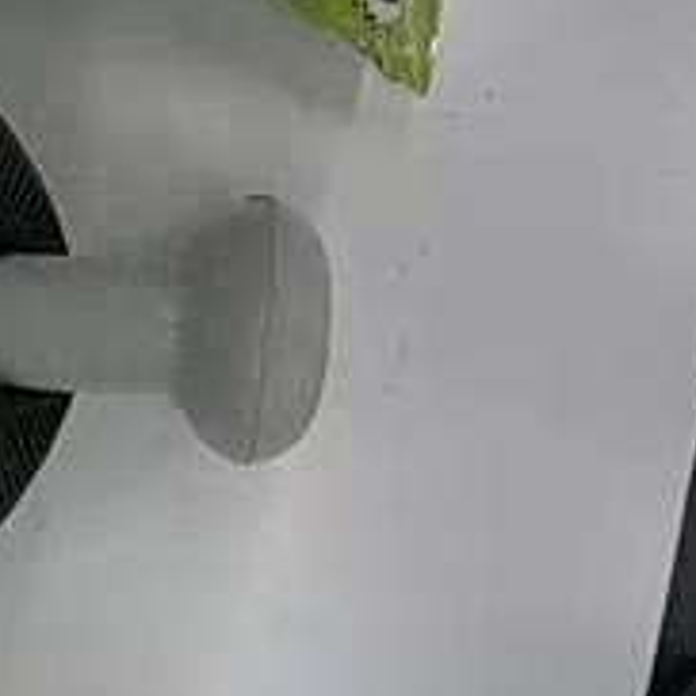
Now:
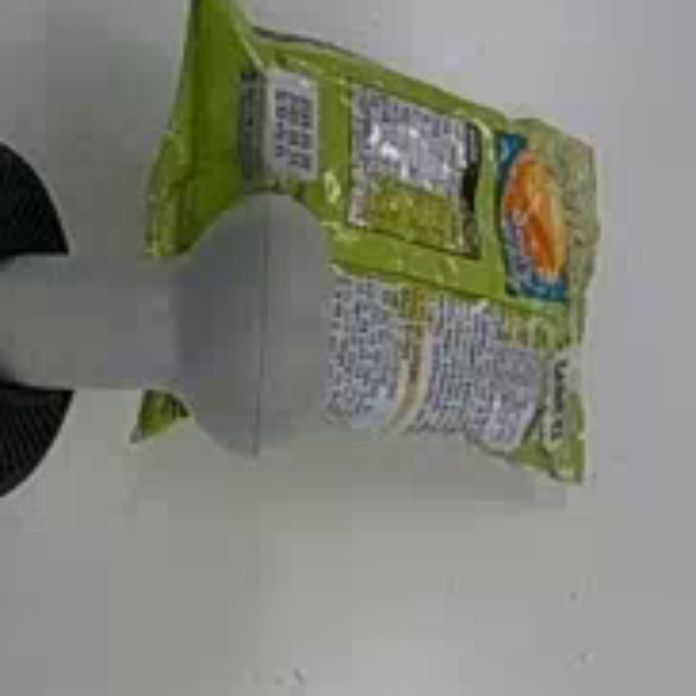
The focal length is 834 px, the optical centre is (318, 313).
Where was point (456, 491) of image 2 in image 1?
[230, 69]
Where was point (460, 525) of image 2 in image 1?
[231, 123]
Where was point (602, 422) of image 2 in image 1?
[471, 42]
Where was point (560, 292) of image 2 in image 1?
out of view
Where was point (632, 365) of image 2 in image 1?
out of view
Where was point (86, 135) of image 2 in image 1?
out of view
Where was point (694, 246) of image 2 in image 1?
out of view
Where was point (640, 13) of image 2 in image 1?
out of view
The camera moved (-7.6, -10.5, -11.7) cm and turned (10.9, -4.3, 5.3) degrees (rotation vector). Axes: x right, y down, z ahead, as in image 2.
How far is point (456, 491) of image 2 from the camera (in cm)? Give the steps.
Same point in image 1: (230, 69)
Lens distortion: small
Without the rotation = (230, 69) rotated by (-10.9, 4.3, -5.3) degrees = (281, 241)
Disparity in y = 241 - 491 = -250 px
Pixels from centre = 241 - 313 = -72 px
Depth = (focal length · move down - pixels from centre · move ahead) / disparity = (834 · (-10.5) - (-72) · (-11.7)) / (-250) = (-8757 - 842.4) / (-250) = -9599.4 / (-250) = 38.4 cm
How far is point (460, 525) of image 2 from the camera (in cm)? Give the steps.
Same point in image 1: (231, 123)
Lens distortion: small
Without the rotation = (231, 123) rotated by (-10.9, 4.3, -5.3) degrees = (286, 291)
Disparity in y = 291 - 525 = -234 px
Pixels from centre = 291 - 313 = -22 px
Depth = (focal length · move down - pixels from centre · move ahead) / disparity = (834 · (-10.5) - (-22) · (-11.7)) / (-234) = (-8757 - 257.4) / (-234) = -9014.4 / (-234) = 38.5 cm
